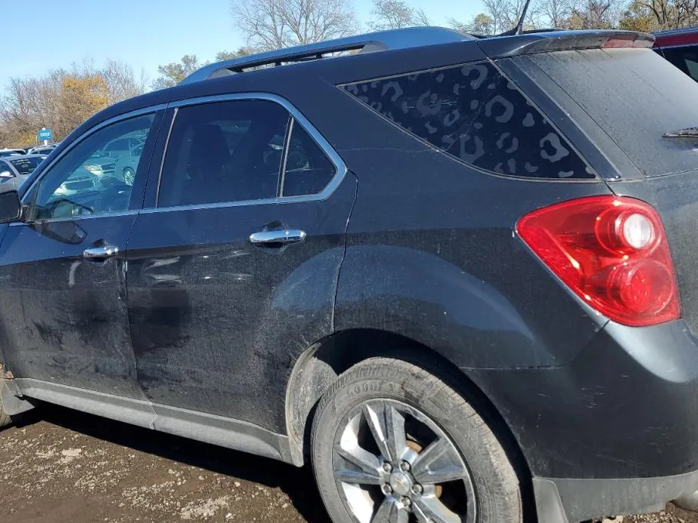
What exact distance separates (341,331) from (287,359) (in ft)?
1.01

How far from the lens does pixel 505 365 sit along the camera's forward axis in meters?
2.27

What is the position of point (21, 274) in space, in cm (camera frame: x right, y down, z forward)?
(-171, 7, 399)

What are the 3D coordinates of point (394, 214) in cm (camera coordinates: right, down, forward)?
(16, -16, 253)

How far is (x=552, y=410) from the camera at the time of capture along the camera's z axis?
2235 millimetres

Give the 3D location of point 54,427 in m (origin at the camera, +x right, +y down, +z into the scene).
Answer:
(-1.85, 1.04, 4.82)

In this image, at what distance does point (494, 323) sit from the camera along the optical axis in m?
2.28

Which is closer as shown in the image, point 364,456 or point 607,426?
point 607,426

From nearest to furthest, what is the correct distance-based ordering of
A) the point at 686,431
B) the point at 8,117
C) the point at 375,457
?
1. the point at 686,431
2. the point at 375,457
3. the point at 8,117

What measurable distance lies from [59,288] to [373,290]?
194 centimetres

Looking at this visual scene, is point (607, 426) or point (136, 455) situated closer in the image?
point (607, 426)

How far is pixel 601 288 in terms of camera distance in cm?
216

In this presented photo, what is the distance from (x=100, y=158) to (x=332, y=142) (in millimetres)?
1571

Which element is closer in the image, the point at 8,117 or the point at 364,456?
the point at 364,456

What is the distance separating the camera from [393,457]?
8.61 feet

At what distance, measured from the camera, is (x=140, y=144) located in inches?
140

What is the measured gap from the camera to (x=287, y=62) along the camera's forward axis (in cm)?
330

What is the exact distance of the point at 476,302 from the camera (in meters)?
2.32

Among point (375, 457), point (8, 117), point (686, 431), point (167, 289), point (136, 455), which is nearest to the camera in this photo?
point (686, 431)

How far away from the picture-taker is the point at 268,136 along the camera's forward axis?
9.96 ft

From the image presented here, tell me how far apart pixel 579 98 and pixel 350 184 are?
836 mm

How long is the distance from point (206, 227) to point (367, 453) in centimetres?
111

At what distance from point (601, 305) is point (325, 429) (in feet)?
3.73
